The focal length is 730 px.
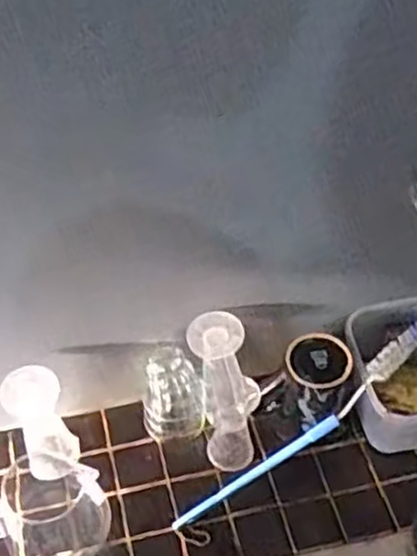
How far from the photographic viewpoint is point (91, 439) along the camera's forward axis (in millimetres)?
801

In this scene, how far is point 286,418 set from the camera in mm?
758

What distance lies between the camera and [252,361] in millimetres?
758

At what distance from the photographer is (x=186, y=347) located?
28.07 inches

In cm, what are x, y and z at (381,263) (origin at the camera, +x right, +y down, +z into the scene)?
(16.3, -1.1, 70.8)

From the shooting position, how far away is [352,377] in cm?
69.4

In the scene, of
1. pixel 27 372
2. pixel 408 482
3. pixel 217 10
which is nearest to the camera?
pixel 217 10

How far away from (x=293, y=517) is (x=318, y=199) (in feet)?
0.99

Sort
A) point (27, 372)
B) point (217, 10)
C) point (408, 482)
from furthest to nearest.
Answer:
1. point (408, 482)
2. point (27, 372)
3. point (217, 10)

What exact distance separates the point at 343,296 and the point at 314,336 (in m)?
0.05

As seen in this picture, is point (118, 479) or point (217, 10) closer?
point (217, 10)

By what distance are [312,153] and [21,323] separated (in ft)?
0.98

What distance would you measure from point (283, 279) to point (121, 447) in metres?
0.24

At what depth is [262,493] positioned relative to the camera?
0.71 meters

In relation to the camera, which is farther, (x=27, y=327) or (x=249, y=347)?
(x=249, y=347)

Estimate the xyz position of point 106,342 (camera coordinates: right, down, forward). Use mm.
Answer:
(-98, 63, 697)

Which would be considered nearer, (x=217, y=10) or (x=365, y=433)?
(x=217, y=10)

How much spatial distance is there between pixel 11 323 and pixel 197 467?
0.779ft

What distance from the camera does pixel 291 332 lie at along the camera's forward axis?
0.75 m

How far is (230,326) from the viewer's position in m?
0.69

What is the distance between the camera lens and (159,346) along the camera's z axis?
0.71 meters

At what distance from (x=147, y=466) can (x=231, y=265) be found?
0.23 meters

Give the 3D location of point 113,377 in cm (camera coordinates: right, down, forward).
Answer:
(-9.4, 9.9, 71.5)
